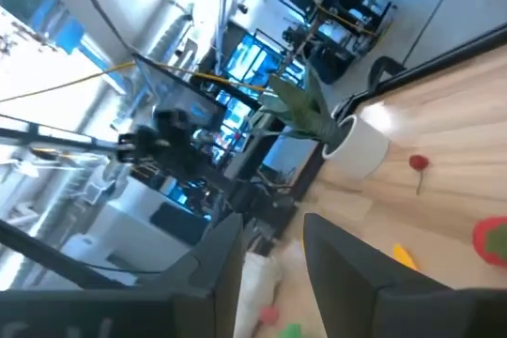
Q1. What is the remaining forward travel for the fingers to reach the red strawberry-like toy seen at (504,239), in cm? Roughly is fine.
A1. 10 cm

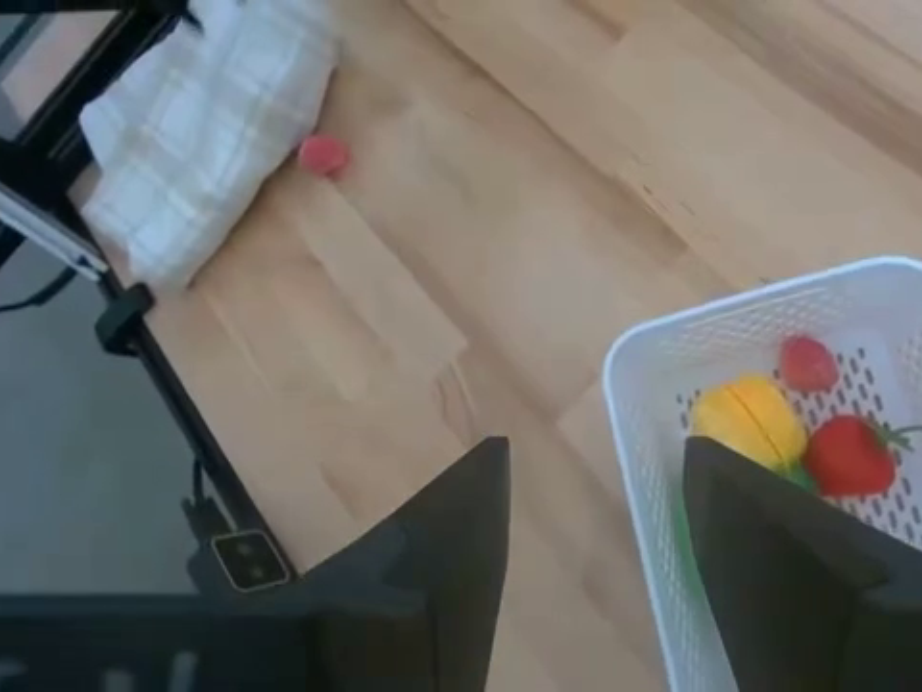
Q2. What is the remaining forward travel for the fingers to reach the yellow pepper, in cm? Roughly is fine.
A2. 18 cm

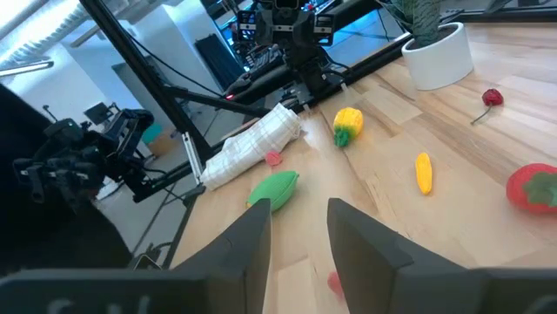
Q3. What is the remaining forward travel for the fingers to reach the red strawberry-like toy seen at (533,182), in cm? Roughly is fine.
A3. 10 cm

